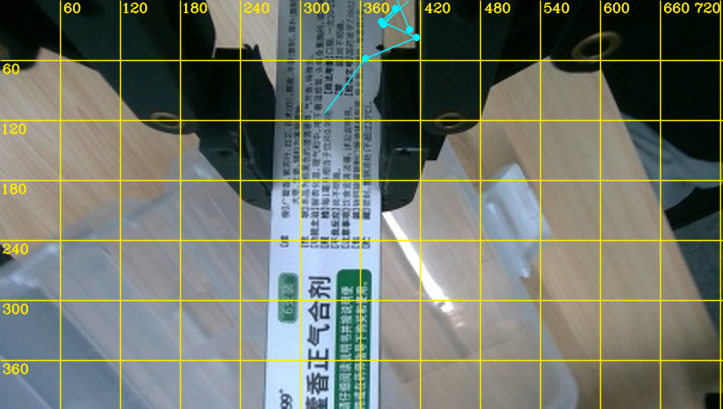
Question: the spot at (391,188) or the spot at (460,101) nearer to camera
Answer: spot at (460,101)

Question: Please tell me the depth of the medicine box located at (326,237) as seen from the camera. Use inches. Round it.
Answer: 4

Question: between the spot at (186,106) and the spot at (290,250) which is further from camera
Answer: spot at (290,250)

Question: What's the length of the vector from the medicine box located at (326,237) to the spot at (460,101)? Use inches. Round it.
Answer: 2

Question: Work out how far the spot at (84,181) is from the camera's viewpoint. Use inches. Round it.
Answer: 15

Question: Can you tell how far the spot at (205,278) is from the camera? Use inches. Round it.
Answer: 16

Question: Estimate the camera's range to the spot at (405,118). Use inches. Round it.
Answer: 3

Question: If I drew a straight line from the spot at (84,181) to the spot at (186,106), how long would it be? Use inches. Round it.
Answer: 16

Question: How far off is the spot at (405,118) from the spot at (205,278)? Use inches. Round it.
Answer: 15

